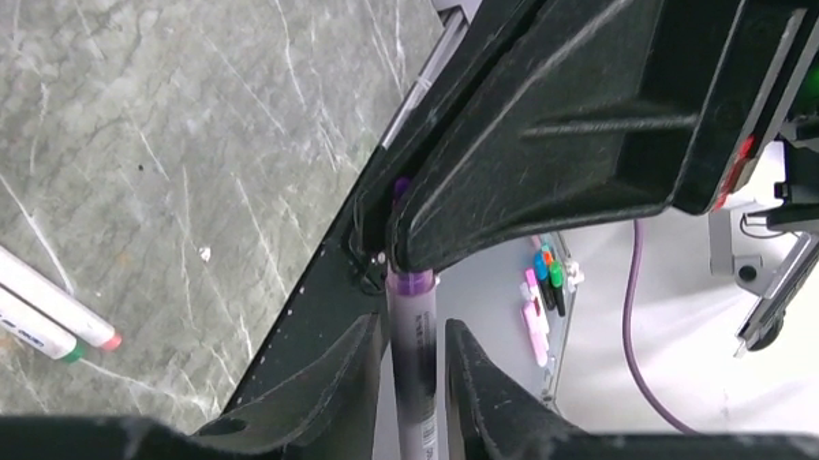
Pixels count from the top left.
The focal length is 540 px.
Of the purple pen at pixel column 411, row 292 and the green cap at pixel column 77, row 351, is the purple pen at pixel column 411, row 292 the one that isn't nearer the camera?
Options: yes | no
no
If a line-scan sensor read this frame column by column starting from the right edge, which would it capture first, the green cap at pixel column 77, row 351 or the purple pen at pixel column 411, row 292?
Options: the green cap | the purple pen
the purple pen
Using pixel coordinates with the origin at the top-left corner, does the purple pen at pixel column 411, row 292 have a larger x value than the green cap at pixel column 77, row 351?
Options: no | yes
yes
For a time-of-flight sensor at the lens, would the purple pen at pixel column 411, row 292 or the green cap at pixel column 77, row 351 return its echo later? Answer the green cap at pixel column 77, row 351 or the purple pen at pixel column 411, row 292.
Options: the purple pen | the green cap
the green cap
